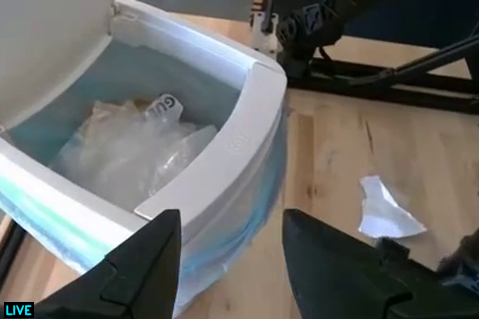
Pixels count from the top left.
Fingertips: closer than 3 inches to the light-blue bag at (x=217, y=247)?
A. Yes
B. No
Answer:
B. No
